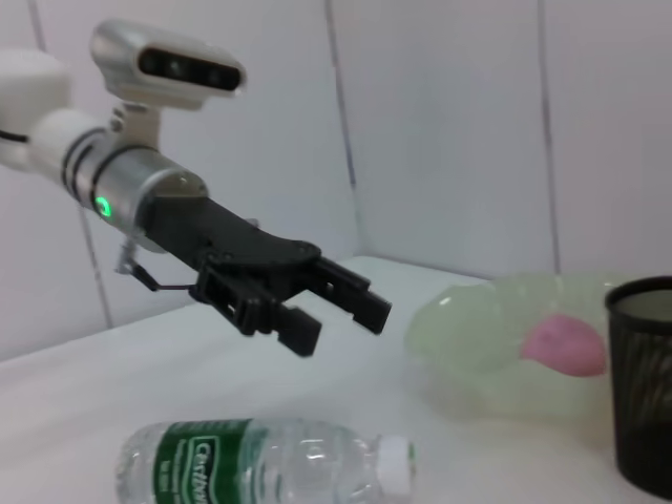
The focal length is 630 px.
Prompt: Give me the range from the camera to the bottle seen at [264, 462].
A) 0.575 m
B) 0.351 m
Response: B

Prompt: need distance the bottle seen at [264, 462] to the spot at [144, 350]
A) 0.234 m
B) 0.423 m
C) 0.130 m
Response: B

Prompt: Order the spot at [644, 419] and the spot at [15, 195] by distance to the camera: which is closest?
A) the spot at [644, 419]
B) the spot at [15, 195]
Response: A

